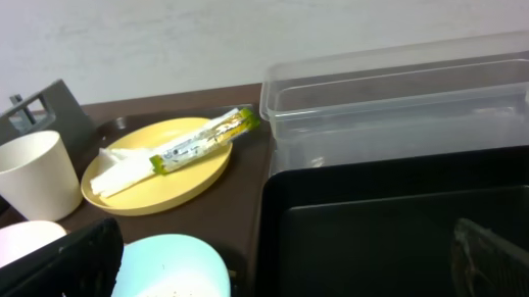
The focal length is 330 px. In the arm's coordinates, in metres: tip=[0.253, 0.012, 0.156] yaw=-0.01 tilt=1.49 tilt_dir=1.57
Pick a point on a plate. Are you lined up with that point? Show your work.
Plate: pixel (162, 192)
Where the gripper would land if lowered straight down: below the picture
Offset right in the picture ≈ -0.166 m
Offset up in the picture ≈ 0.227 m
Picture right, in the arm's axes = (cos(yaw), sin(yaw)) = (cos(-0.01), sin(-0.01)) = (1.000, -0.010)
Picture up, in the arm's axes = (-sin(yaw), cos(yaw)) = (0.010, 1.000)
Move = offset right * picture right + offset up * picture up = -0.166 * (1.000, -0.010) + 0.227 * (0.010, 1.000) = (-0.164, 0.229) m
Target = tip + move = (0.253, 0.012) + (-0.164, 0.229) = (0.089, 0.241) m
Length of the move = sqrt((-0.164)^2 + 0.229^2) = 0.282 m
Lined up (within 0.02 m)? 0.282 >= 0.02, so no
